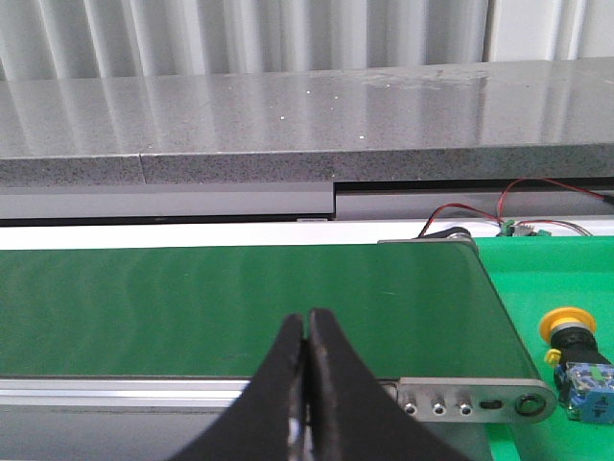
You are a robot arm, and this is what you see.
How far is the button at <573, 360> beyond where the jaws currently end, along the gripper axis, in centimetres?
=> Approximately 16.7cm.
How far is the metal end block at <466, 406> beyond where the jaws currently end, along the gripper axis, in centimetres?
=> Approximately 10.1cm.
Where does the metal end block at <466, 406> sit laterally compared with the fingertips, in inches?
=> Just about 3.2in to the right.
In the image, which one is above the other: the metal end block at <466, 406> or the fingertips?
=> The fingertips appear above the metal end block at <466, 406> in the image.
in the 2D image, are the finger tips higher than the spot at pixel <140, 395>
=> Yes.
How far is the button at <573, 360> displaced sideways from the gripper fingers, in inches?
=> It comes to 6.9in to the right.
